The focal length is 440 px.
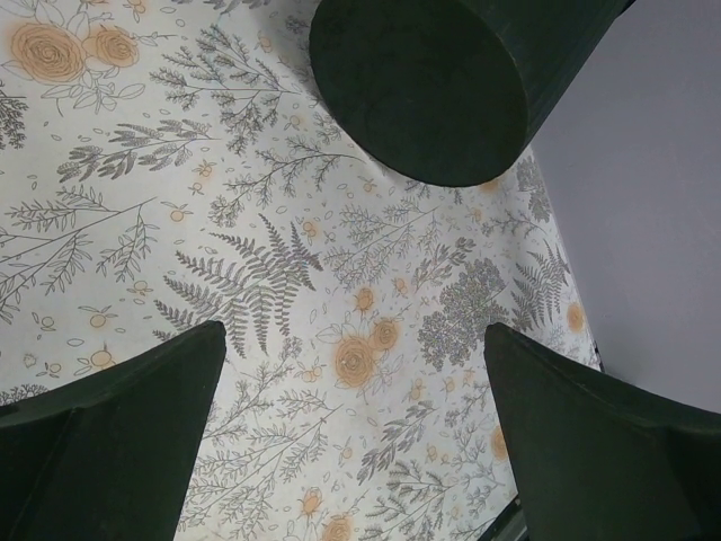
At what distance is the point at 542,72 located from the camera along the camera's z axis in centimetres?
26.5

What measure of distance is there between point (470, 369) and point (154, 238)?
334mm

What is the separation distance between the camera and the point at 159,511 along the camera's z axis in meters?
0.10

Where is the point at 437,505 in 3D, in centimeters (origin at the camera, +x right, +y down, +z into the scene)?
(7.3, 22.3, 42.5)

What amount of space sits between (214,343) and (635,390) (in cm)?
11.8

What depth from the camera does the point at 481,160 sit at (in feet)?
1.09

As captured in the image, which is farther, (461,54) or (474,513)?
(474,513)

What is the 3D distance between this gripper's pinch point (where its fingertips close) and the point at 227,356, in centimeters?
20.5

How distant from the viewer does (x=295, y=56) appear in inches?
15.27

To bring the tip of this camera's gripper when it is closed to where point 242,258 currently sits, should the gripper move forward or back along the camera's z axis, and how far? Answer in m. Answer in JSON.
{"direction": "forward", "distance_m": 0.191}

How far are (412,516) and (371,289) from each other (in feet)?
0.71

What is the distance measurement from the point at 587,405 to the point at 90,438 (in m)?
0.09

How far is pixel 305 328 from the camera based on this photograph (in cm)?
36.5

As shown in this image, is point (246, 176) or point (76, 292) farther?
point (246, 176)

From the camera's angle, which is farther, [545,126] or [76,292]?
[545,126]

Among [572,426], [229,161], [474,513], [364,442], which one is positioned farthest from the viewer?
[474,513]

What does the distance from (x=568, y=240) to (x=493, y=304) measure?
0.778ft

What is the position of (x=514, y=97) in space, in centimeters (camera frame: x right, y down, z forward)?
(9.4, -11.2, 27.2)

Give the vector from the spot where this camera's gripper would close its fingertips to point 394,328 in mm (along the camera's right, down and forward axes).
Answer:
(34, 31, 269)

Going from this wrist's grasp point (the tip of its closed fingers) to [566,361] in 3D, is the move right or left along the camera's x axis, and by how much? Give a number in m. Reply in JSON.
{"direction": "right", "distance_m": 0.054}

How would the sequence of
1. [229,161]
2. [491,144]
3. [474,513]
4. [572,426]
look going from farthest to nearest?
[474,513]
[229,161]
[491,144]
[572,426]

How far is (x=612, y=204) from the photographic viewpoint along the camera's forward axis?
0.60 m

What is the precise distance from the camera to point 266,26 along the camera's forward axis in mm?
374

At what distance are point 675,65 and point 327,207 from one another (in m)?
0.45

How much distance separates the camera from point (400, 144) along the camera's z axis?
1.233 ft

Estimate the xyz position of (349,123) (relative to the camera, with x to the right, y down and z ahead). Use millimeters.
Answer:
(-12, -139, 397)

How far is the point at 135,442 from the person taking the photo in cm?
9.2
